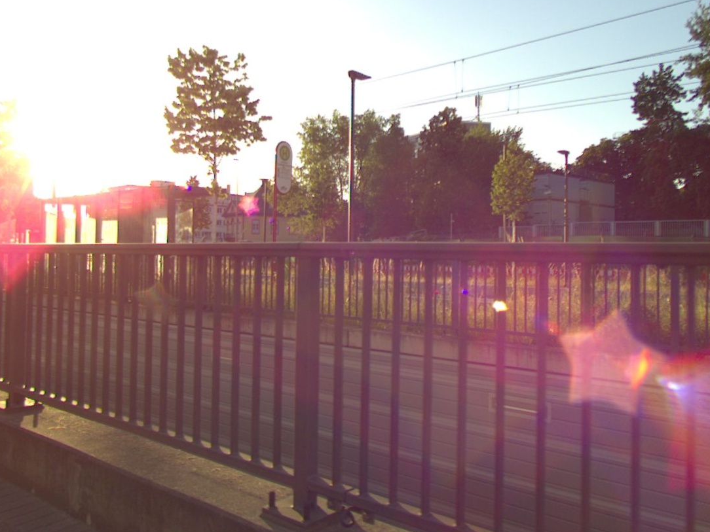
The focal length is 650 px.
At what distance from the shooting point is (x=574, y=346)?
755 centimetres

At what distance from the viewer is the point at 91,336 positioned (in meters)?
13.1

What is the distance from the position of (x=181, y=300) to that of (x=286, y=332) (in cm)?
296

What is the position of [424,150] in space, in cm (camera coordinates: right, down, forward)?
(787, -1289, 7485)

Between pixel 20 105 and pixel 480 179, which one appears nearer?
pixel 20 105

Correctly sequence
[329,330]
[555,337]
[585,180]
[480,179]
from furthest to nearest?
[585,180] > [480,179] > [329,330] > [555,337]

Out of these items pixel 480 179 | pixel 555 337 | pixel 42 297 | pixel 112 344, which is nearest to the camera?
pixel 555 337

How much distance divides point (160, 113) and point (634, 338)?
9.49 metres

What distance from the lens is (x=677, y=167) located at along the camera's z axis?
1767 inches

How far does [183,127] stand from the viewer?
505 inches

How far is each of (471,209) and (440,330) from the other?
192ft

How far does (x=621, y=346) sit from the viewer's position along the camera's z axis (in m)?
7.33

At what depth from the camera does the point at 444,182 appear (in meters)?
73.2

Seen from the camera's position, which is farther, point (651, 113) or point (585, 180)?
point (585, 180)

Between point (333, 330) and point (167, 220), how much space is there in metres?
9.09

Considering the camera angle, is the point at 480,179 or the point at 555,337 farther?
the point at 480,179

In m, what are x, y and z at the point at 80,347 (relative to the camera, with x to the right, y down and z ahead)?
(-5.67, 1.64, 13.30)

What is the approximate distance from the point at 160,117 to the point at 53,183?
1538 inches

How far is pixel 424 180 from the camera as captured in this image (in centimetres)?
7519

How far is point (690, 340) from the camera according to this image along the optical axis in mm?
7307

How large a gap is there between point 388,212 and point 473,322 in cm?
6976

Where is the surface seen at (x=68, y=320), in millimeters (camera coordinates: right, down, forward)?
(-6039, 1130, 13541)

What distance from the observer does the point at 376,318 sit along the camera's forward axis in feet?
29.2
